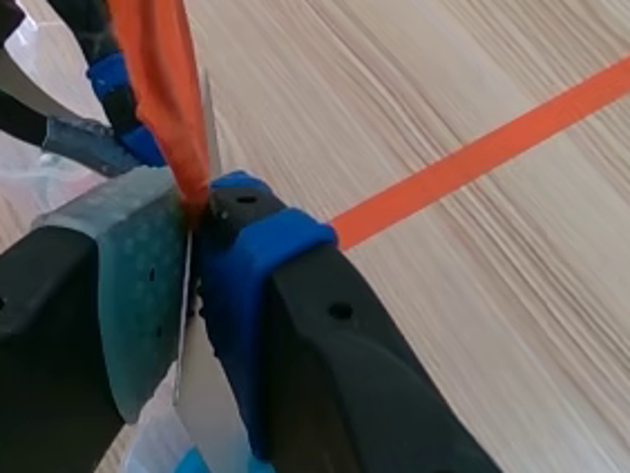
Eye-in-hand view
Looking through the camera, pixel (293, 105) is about 51 centimeters away.
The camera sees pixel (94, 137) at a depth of 24 centimeters.
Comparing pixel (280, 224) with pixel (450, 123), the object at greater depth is pixel (450, 123).
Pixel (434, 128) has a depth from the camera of 50 centimeters.
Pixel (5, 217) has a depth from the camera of 49 centimeters.
